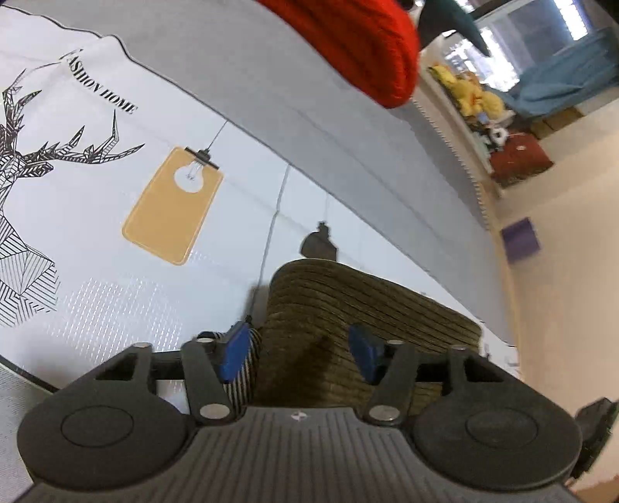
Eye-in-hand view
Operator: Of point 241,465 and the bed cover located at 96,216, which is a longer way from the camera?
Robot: I think the bed cover located at 96,216.
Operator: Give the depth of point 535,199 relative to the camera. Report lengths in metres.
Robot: Point 535,199 sits about 1.258 metres away.
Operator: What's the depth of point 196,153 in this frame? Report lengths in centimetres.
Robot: Estimated at 30.8 centimetres.
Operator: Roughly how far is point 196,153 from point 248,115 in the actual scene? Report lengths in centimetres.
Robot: Approximately 12.9 centimetres.
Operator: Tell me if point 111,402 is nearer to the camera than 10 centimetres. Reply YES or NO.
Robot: YES
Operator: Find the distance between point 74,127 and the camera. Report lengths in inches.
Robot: Estimated at 8.2 inches.
